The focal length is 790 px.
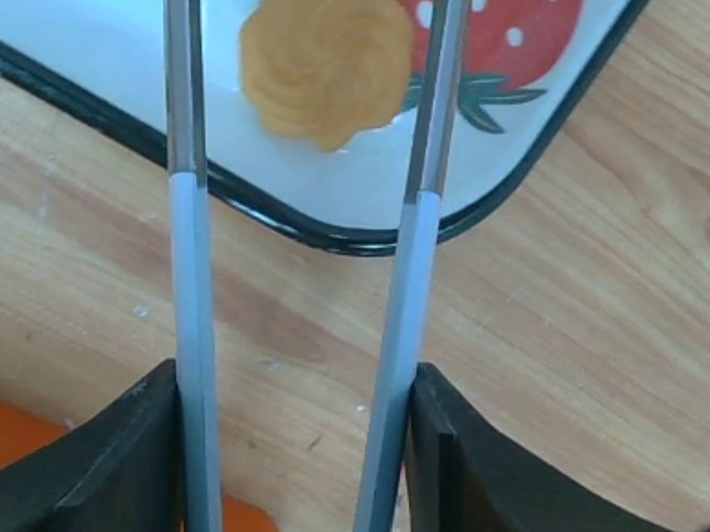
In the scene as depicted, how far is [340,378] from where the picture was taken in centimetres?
22.7

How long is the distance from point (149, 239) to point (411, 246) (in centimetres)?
9.4

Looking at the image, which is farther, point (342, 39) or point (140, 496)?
point (342, 39)

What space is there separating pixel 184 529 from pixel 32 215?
10.2cm

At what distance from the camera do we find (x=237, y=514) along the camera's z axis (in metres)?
0.23

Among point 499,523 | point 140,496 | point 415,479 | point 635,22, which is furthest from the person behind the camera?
point 635,22

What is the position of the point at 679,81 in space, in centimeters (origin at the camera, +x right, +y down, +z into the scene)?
(8.6, -4.9, 21.1)

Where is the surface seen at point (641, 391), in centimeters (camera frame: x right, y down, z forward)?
(8.7, 3.9, 24.3)

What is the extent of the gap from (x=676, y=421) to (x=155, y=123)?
0.593 feet

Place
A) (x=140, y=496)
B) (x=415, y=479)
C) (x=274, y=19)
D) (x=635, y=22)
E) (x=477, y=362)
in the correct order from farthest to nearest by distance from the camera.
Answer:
(x=477, y=362) > (x=635, y=22) > (x=274, y=19) > (x=415, y=479) > (x=140, y=496)

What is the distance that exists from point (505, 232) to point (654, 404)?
0.08 meters

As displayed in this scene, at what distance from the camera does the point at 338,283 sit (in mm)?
217

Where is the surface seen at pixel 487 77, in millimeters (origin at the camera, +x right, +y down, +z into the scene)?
(32, -46, 197)

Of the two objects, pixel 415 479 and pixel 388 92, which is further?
pixel 388 92

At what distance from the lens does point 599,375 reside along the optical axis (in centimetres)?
23.9

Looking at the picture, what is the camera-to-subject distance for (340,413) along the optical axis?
231mm

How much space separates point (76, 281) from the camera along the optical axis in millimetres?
206

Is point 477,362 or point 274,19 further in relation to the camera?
point 477,362

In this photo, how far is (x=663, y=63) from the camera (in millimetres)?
208

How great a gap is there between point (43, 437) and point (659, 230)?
181 mm

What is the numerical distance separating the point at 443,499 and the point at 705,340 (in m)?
0.17

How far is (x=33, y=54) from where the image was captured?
6.95 inches

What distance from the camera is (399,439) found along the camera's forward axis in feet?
0.46
